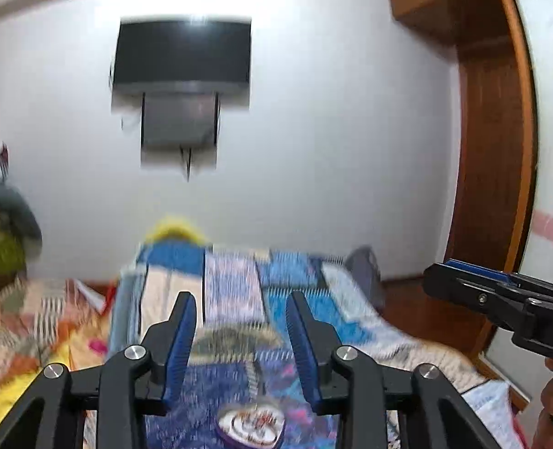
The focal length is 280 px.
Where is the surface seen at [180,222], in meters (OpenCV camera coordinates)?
(-0.535, -0.014, 1.521)

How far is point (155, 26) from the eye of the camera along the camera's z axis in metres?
1.129

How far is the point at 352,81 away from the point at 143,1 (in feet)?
4.514

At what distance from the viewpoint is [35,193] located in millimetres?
1199

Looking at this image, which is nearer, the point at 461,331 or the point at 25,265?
the point at 25,265

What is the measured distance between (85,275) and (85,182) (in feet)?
1.902

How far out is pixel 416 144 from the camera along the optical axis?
6.030ft

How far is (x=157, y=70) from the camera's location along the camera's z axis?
1204 mm

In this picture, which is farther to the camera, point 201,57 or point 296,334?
point 201,57

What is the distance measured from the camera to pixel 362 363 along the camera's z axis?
7.1 centimetres

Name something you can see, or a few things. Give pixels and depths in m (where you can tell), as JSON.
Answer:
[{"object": "brown wooden wardrobe", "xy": [484, 172]}, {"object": "black flat television", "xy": [182, 52], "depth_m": 1.217}]

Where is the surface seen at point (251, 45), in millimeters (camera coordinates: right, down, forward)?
(-111, -980, 1313)

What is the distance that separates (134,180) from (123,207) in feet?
0.530

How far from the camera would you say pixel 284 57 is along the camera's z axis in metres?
1.436

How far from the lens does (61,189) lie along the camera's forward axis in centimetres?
125.5

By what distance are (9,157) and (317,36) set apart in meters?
2.044

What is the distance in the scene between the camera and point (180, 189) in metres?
1.475

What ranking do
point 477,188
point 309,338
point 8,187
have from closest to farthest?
point 309,338 < point 8,187 < point 477,188
